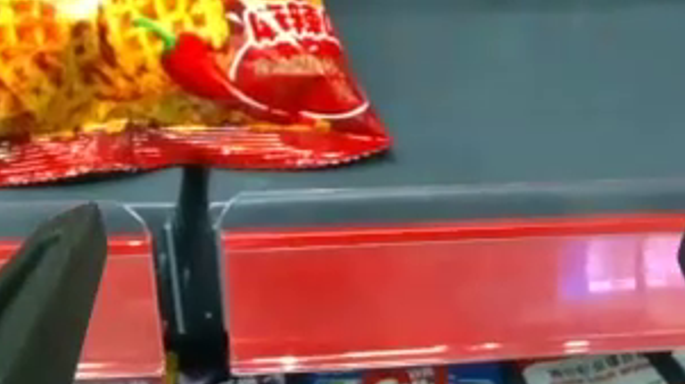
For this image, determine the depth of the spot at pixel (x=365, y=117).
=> I'd estimate 19.7 centimetres.
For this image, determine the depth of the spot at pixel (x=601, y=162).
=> I'd estimate 19.7 centimetres.
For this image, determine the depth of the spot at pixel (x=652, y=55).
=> I'd estimate 24.2 centimetres.
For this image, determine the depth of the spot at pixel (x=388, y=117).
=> I'd estimate 21.2 centimetres.
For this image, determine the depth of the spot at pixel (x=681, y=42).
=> I'd estimate 24.9 centimetres.
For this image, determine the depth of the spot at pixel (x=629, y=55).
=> I'd estimate 24.2 centimetres.
